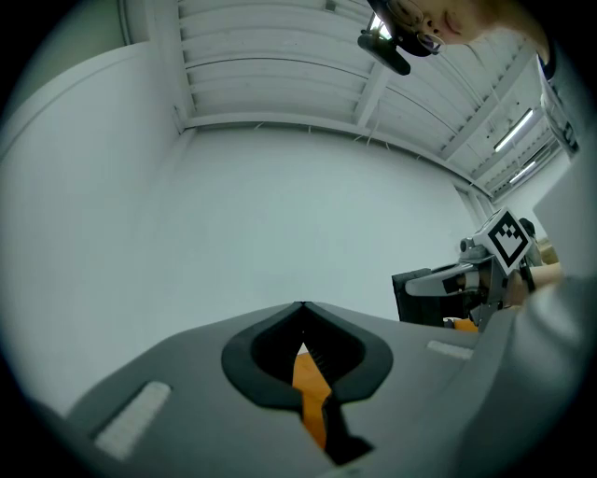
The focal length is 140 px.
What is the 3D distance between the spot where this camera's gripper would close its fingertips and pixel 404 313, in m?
0.17

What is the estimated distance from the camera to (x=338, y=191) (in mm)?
1034

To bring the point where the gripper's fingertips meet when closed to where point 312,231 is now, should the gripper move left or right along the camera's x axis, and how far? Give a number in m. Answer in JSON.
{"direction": "right", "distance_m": 0.065}

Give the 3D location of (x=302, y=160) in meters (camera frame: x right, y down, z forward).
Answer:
(0.022, -0.661, 1.109)

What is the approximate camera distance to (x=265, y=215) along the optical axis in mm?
853

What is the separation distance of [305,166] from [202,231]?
89.4 cm

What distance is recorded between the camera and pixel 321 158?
116.2 cm

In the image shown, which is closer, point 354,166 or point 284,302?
point 284,302

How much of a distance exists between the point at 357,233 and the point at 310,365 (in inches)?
31.70

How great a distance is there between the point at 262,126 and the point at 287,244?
52.76 inches

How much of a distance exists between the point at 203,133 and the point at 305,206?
136.5 cm

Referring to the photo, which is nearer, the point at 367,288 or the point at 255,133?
the point at 367,288

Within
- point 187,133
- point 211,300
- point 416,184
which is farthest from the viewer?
point 416,184

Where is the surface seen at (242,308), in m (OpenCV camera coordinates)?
(-0.285, 0.354, 0.632)

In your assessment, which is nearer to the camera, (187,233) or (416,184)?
(187,233)

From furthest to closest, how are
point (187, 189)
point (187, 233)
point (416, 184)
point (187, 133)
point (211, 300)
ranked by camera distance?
point (416, 184) → point (187, 133) → point (187, 189) → point (187, 233) → point (211, 300)

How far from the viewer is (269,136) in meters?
1.18

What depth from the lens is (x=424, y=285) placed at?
0.14 m

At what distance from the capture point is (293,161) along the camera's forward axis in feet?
3.55

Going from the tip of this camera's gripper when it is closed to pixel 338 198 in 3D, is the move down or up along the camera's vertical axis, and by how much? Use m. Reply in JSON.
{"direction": "up", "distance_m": 0.346}

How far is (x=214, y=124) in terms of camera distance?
43.80 inches

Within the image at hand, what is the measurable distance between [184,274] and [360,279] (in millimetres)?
1010

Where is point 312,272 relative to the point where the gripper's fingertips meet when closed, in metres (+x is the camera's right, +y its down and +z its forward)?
(0.063, 0.138, 0.657)

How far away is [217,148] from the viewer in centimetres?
102.6

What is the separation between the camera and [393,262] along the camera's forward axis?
87.8 cm

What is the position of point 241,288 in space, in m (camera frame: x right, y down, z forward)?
(-0.302, 0.263, 0.668)

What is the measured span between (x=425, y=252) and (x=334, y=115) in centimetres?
162.8
